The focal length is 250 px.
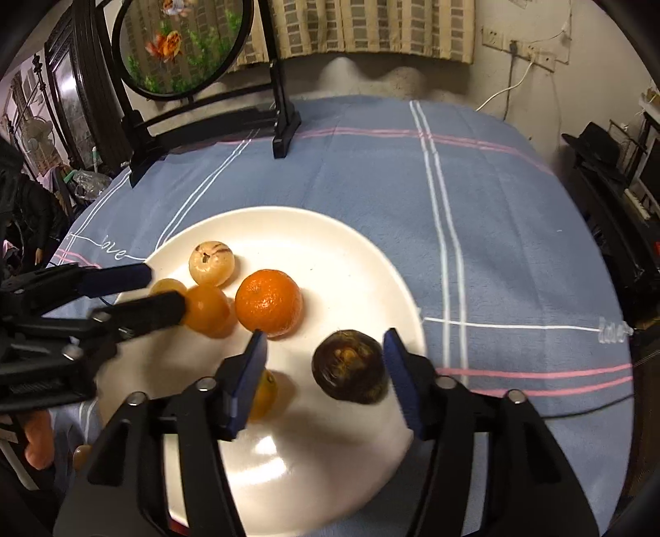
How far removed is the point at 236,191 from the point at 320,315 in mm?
215

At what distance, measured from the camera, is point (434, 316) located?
170 millimetres

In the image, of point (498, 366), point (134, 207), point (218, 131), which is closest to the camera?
point (498, 366)

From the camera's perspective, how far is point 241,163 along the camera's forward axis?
0.355m

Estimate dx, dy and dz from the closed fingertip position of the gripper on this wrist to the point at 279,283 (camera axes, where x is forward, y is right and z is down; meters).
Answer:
(0.028, -0.031, -0.028)

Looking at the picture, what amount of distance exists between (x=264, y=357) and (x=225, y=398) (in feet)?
0.124

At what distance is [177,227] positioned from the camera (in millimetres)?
272

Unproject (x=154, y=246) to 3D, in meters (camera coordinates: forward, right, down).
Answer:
(0.258, -0.210, -0.029)

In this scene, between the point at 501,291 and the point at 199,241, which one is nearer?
the point at 501,291

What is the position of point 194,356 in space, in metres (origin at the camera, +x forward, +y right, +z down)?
(0.171, -0.104, 0.067)

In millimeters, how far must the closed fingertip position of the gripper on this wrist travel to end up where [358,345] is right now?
21

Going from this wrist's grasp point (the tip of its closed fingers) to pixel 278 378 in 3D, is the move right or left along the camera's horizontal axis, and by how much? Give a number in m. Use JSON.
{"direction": "left", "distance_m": 0.034}

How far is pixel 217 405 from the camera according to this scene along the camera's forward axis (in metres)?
0.068

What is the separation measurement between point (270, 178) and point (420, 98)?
2.718 feet

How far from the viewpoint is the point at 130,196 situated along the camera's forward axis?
0.361 m

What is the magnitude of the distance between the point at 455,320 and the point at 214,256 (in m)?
0.190

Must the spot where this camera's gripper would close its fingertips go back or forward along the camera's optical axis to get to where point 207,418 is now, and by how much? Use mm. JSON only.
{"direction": "back", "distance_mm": 70}

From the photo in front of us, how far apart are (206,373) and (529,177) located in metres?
0.427

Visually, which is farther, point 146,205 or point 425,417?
point 146,205

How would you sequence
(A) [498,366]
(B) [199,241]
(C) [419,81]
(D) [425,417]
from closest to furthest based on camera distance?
(D) [425,417] → (A) [498,366] → (B) [199,241] → (C) [419,81]

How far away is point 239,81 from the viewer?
2.627 ft

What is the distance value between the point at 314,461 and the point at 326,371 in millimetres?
60

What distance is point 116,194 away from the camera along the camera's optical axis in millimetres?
378

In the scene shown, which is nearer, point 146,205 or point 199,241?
point 199,241

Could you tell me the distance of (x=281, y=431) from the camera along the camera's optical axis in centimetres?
13.6

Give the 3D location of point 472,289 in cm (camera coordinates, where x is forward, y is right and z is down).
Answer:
(17.4, 11.4, 1.5)

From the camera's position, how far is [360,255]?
0.182 m
